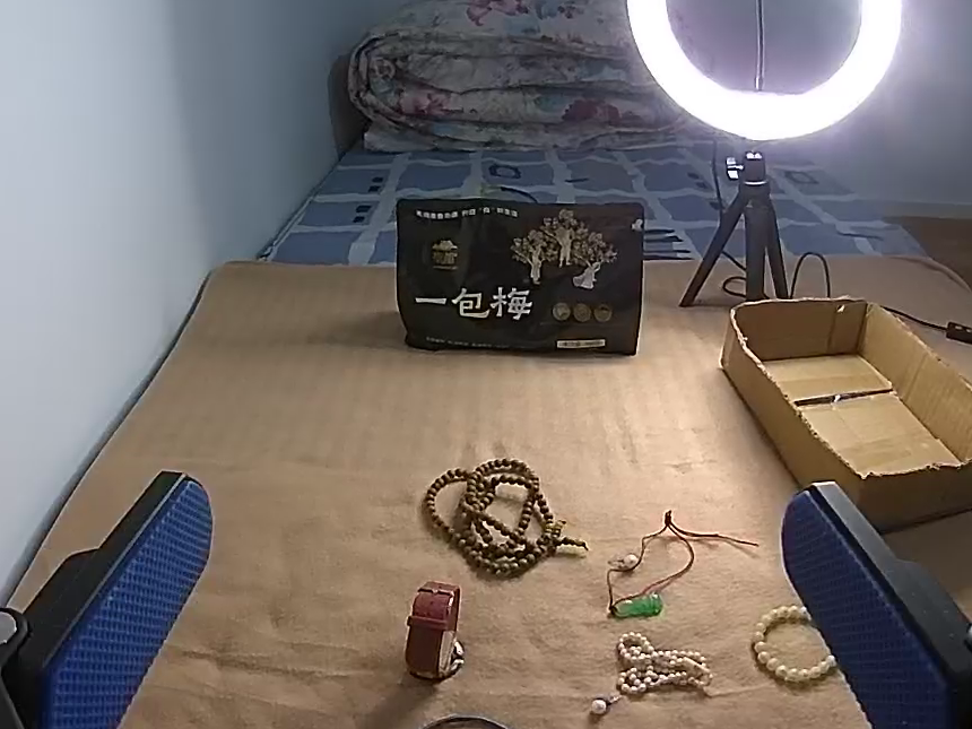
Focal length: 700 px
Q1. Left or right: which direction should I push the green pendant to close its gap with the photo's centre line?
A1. left

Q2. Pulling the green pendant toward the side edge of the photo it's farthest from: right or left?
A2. left

